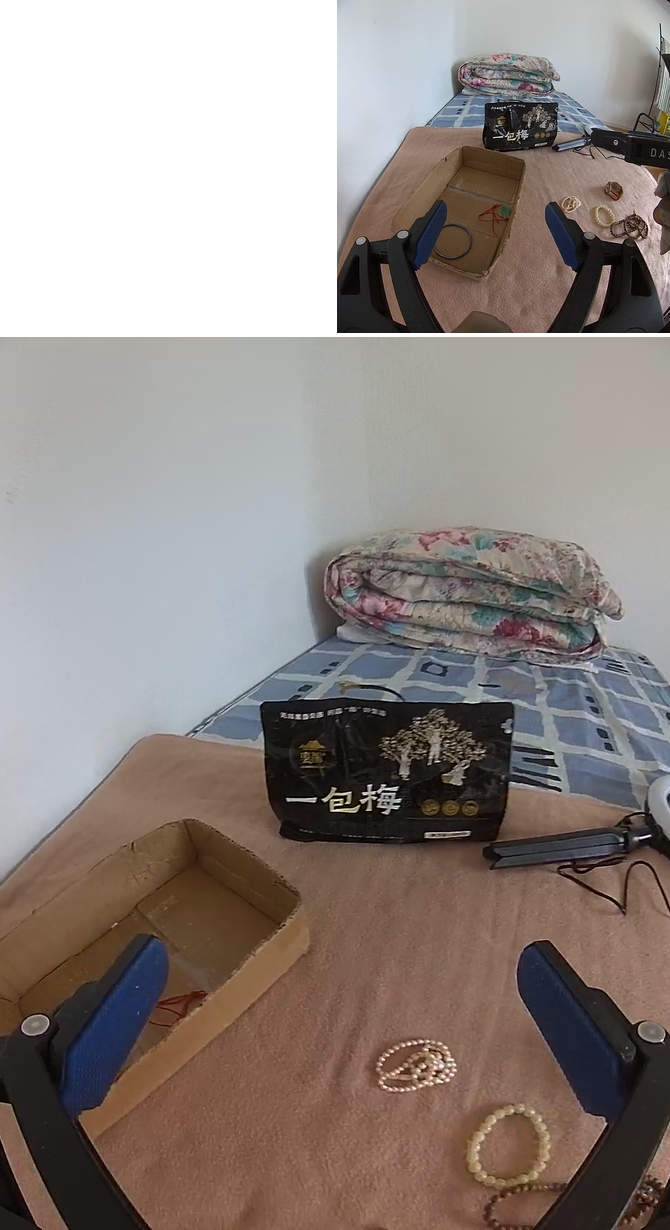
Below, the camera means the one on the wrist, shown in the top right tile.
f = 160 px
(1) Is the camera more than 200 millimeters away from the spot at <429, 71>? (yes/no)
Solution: Yes
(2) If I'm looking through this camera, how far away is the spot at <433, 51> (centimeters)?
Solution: It's 58.0 centimeters away.
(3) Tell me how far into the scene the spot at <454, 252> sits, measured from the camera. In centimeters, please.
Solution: I'd estimate 22.6 centimeters.
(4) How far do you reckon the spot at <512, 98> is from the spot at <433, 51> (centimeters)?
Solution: Estimated: 62.6 centimeters.
